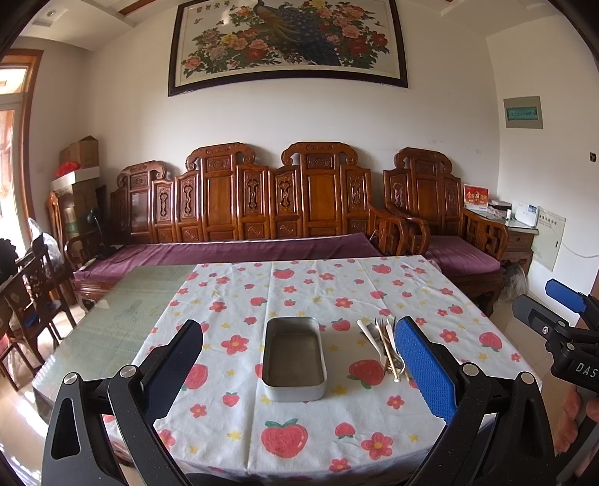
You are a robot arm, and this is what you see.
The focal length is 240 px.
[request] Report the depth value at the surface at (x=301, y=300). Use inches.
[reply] The surface at (x=301, y=300) sits about 28.2 in away.
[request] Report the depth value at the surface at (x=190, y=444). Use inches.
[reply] The surface at (x=190, y=444) sits about 10.6 in away.
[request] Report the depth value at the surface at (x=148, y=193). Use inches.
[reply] The surface at (x=148, y=193) sits about 61.5 in away.
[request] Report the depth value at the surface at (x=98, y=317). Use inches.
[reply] The surface at (x=98, y=317) sits about 22.6 in away.
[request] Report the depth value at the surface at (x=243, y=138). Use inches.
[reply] The surface at (x=243, y=138) sits about 60.5 in away.
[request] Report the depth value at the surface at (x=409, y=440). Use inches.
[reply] The surface at (x=409, y=440) sits about 10.7 in away.
